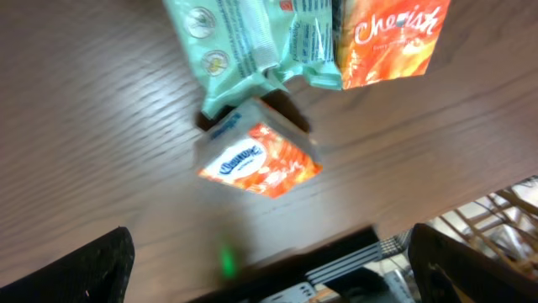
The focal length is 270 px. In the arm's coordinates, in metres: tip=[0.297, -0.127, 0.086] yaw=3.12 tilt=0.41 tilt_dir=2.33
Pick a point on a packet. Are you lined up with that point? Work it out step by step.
Packet: pixel (258, 158)
Going straight down, the gripper lands at: (228, 130)
Offset right in the picture ≈ 0.014 m
Offset up in the picture ≈ -0.017 m
Picture right, in the arm's axes = (cos(yaw), sin(yaw)) = (cos(3.12), sin(3.12)) = (-1.000, 0.022)
Picture up, in the arm's axes = (-sin(yaw), cos(yaw)) = (-0.022, -1.000)
Move = offset right · picture right + offset up · picture up = 0.014 · (-1.000, 0.022) + (-0.017) · (-0.022, -1.000) = (-0.014, 0.017) m
Target = tip + move = (0.297, -0.127) + (-0.014, 0.017) = (0.283, -0.110) m
Length of the move = √((-0.014)² + 0.017²) = 0.022 m
Lined up (within 0.02 m)? 0.022 ≥ 0.02, so no
